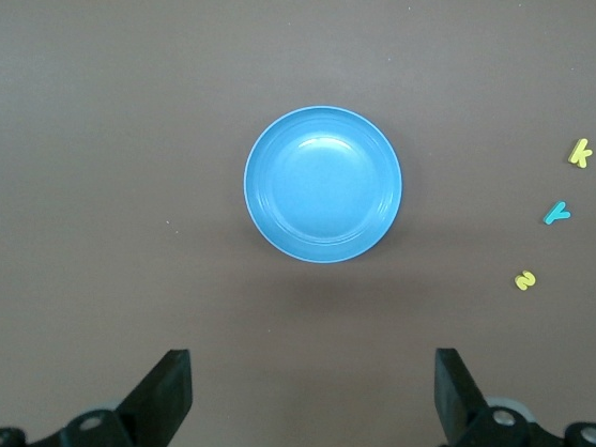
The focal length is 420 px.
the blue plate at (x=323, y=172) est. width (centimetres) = 19.8
